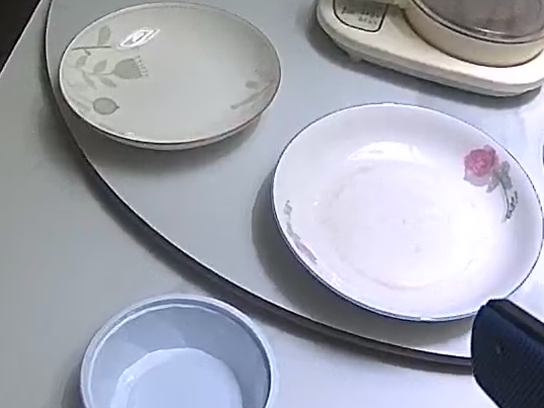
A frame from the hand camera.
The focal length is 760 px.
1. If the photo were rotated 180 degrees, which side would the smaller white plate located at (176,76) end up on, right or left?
Right
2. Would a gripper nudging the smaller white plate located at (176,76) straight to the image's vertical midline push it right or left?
Right
